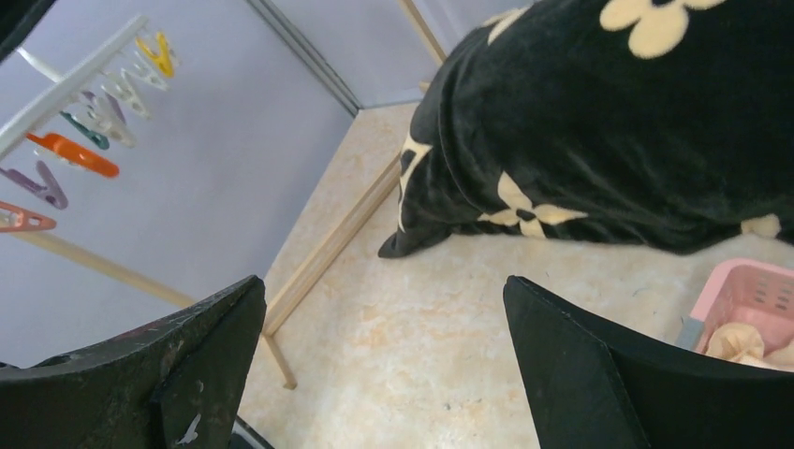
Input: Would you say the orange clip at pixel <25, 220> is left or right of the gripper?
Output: Left!
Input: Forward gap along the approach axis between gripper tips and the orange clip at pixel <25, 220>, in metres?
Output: Approx. 0.170 metres.
